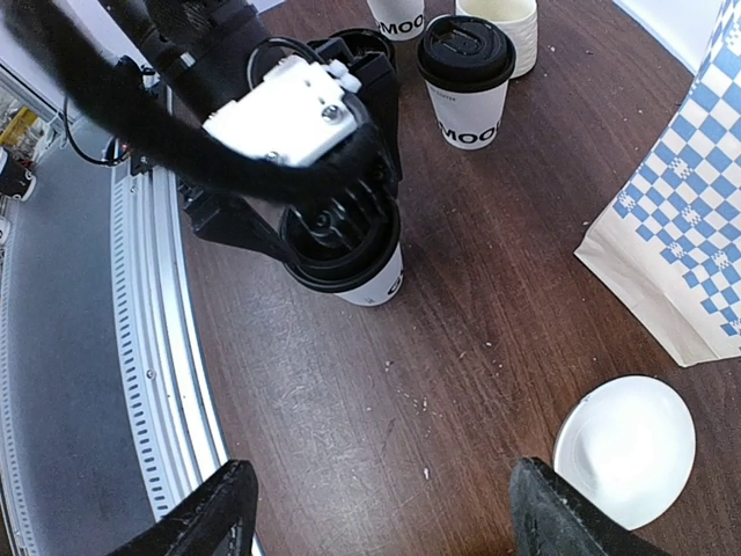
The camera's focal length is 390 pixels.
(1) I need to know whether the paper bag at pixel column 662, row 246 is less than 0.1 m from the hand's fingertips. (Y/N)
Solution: N
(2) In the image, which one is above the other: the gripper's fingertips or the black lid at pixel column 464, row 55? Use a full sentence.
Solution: In the image, the black lid at pixel column 464, row 55 is above the gripper's fingertips.
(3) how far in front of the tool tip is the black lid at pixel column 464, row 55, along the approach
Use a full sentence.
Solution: Only counting the approach direction, the black lid at pixel column 464, row 55 is forward of the fingertip plane by 26.9 cm.
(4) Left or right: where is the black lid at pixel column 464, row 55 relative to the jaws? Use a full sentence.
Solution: Relative to the gripper, the black lid at pixel column 464, row 55 is on the right.
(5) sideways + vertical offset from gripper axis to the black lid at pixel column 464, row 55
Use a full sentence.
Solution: The alignment correction needed for the black lid at pixel column 464, row 55 in the tool frame is 7.0 cm to the right and 13.9 cm up.
